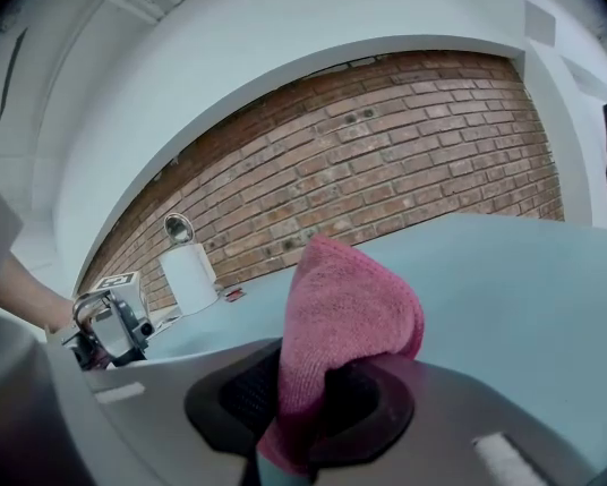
1. I'd like the distance from the camera to the pink cloth. In cm, please. Answer in JSON.
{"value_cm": 8.0}
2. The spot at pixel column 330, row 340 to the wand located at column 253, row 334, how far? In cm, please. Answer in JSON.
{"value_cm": null}
